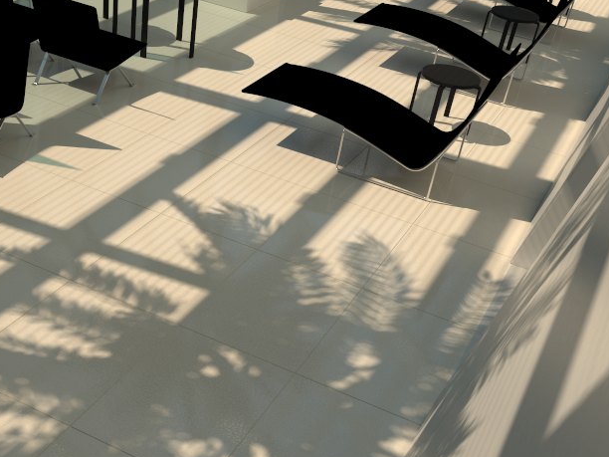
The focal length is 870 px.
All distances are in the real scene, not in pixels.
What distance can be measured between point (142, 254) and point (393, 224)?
2.06 meters

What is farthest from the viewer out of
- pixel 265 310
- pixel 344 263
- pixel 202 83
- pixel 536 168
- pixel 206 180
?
pixel 202 83

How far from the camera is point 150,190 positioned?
685 centimetres

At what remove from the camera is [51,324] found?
17.0 ft

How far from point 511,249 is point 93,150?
348cm

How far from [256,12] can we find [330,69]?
1.88 metres

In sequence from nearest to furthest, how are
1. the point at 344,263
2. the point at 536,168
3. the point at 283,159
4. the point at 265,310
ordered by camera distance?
the point at 265,310, the point at 344,263, the point at 283,159, the point at 536,168

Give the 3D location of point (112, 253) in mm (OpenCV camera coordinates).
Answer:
(-1328, 169, 5977)

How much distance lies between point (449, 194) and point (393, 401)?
291 centimetres

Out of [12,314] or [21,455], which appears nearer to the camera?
[21,455]

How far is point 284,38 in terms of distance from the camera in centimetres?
1050

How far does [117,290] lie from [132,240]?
0.64 metres

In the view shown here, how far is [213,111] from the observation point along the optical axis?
27.5 feet

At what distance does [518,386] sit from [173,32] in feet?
27.8

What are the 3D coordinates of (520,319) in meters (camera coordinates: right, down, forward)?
(0.82, 0.35, 3.34)

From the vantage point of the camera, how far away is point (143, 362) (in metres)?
5.00

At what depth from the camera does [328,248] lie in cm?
650

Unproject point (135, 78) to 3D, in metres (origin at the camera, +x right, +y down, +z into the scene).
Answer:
(-1.68, -1.47, 8.79)

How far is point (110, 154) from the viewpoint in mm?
7272

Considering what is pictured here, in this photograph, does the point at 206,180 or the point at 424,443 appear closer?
the point at 424,443

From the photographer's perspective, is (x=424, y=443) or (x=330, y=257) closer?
(x=424, y=443)

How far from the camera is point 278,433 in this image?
4670 millimetres

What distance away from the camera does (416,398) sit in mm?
5136
